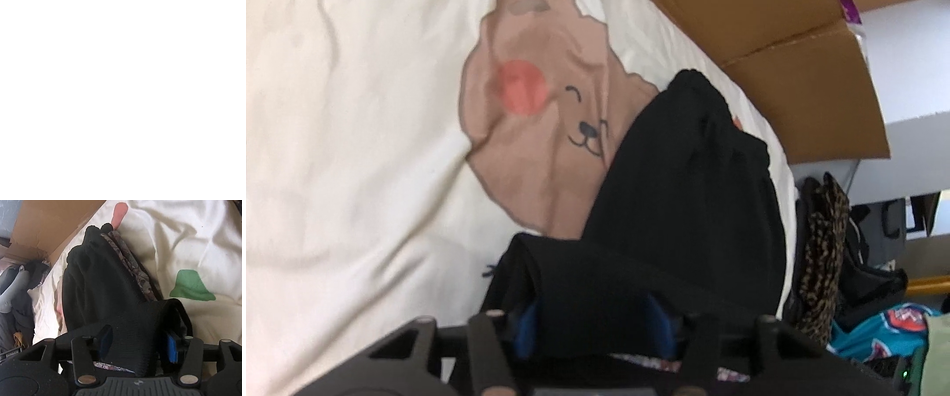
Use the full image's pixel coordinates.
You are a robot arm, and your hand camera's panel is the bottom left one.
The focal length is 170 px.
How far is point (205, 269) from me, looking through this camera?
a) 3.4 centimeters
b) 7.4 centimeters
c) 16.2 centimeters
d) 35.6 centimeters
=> c
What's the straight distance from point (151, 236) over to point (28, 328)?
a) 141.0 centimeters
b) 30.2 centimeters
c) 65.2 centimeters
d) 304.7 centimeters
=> c
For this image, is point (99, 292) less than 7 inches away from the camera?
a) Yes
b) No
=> b
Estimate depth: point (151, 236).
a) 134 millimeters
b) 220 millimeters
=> b
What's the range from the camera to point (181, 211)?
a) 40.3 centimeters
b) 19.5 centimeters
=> b
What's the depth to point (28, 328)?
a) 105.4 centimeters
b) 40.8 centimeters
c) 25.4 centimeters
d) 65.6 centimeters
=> d
